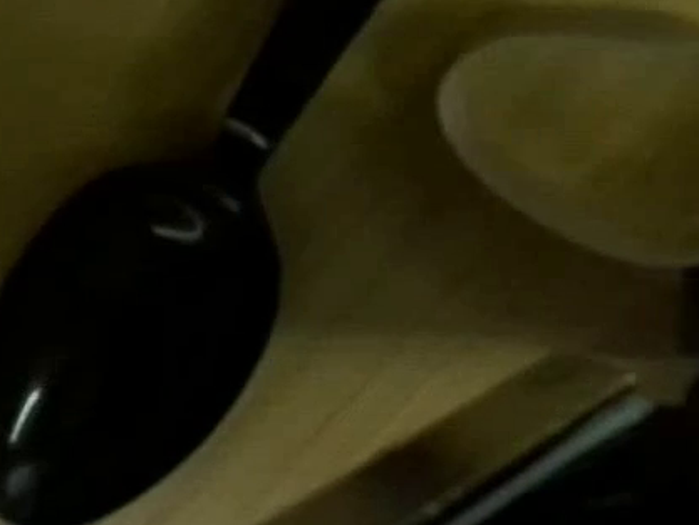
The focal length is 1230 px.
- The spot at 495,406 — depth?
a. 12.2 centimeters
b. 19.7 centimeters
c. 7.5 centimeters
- a
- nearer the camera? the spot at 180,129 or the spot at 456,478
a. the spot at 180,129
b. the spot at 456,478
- b
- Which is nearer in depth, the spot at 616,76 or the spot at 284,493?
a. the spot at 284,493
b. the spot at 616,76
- b
